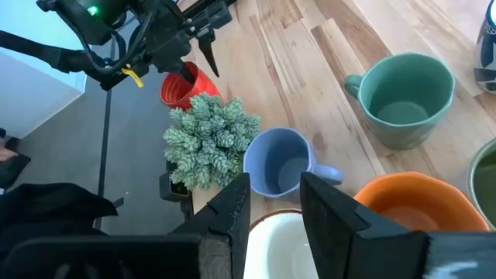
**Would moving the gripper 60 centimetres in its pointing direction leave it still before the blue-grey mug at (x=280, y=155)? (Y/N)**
N

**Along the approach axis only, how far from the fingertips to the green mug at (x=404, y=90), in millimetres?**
approximately 228 millimetres

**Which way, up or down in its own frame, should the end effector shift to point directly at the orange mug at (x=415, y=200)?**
down

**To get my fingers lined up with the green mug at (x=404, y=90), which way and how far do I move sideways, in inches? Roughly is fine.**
right by 7 inches

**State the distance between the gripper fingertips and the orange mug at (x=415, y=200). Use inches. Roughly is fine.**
approximately 7 inches

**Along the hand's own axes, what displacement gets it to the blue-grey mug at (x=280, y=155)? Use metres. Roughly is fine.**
right by 0.03 metres / down by 0.10 metres / forward by 0.24 metres

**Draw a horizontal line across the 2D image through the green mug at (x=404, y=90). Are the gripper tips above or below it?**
below

